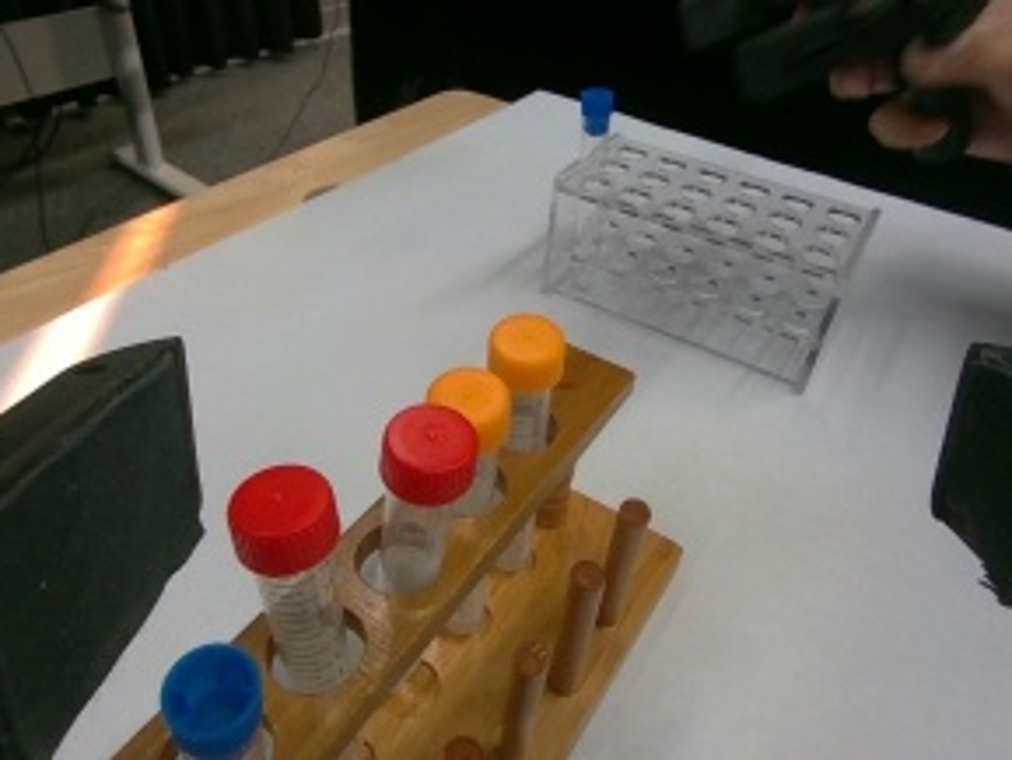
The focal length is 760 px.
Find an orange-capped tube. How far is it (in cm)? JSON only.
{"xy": [527, 337], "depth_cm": 20.5}
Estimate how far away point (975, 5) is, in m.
0.303
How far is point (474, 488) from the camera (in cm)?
19.9
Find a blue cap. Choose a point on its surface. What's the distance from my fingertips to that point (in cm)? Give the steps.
Where the fingertips would meet: pixel (558, 391), depth: about 11.4 cm
Blue cap: pixel (211, 681), depth: about 14.7 cm
Ahead = object depth - fingertip depth = 14.7 - 11.4 = 3.3 cm
Right of the fingertips: about -6.5 cm
Down from the fingertips: about 5.9 cm
Total distance = sqrt(ahead^2 + right^2 + down^2) = sqrt(3.3^2 + (-6.5)^2 + 5.9^2) = 9.4 cm
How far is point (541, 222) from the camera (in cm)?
51.3
